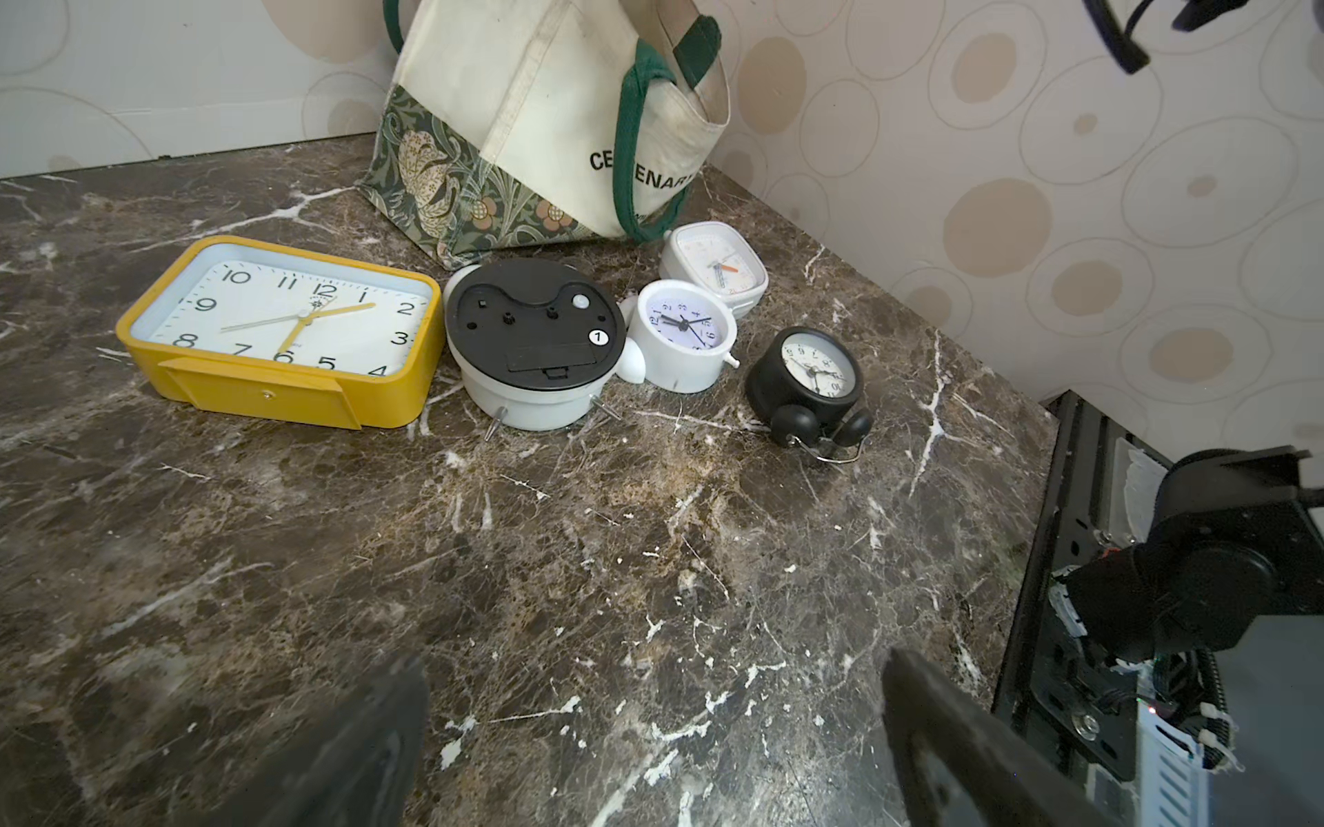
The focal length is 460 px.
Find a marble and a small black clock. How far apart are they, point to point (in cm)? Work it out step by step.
Marble: pixel (650, 590), depth ~ 28.0 cm
Small black clock: pixel (802, 383), depth ~ 36.1 cm
Offset in the image plane ~ 16.9 cm
Depth offset = 36.1 - 28.0 = 8.1 cm
Distance = sqrt(offset in the image plane**2 + depth offset**2) = sqrt(16.9**2 + 8.1**2) = 18.7 cm
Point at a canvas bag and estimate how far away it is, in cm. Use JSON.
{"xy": [558, 113], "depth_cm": 34.9}
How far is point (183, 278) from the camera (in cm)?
27.5
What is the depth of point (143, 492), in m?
0.236
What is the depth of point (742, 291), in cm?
43.3
